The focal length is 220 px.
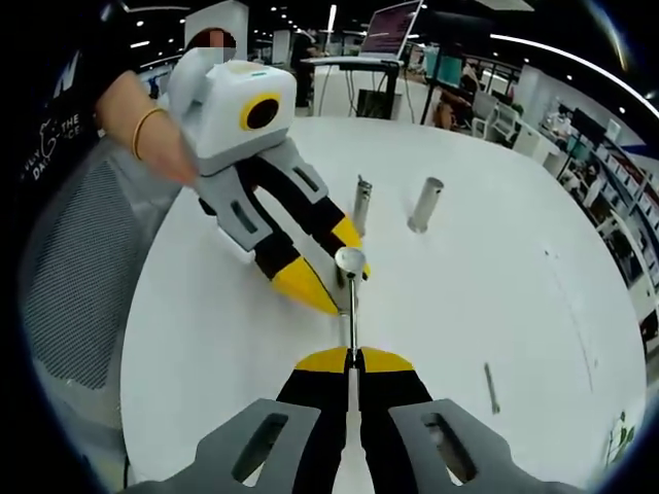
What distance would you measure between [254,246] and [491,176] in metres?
0.492

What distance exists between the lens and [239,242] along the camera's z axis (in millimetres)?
123

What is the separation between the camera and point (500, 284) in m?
0.207

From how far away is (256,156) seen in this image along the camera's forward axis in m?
0.142

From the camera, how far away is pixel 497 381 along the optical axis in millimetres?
137

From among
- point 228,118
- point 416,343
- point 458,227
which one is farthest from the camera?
point 458,227

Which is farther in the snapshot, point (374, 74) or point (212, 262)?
point (374, 74)

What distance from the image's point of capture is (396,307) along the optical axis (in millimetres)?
185

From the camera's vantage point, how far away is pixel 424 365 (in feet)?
0.498

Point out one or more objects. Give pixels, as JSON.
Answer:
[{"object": "cotter pin", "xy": [352, 310]}]

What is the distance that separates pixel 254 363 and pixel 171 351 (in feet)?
0.280

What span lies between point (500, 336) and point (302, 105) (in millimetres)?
3865

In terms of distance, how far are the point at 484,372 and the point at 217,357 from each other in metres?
0.231

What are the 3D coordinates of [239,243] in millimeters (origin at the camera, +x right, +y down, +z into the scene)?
(-63, -5, 123)

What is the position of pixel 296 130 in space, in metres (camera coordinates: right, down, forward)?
(-0.106, -0.270, 0.426)

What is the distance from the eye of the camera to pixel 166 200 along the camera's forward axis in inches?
10.24

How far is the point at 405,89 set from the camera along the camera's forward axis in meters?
1.524

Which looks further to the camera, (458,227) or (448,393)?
(458,227)
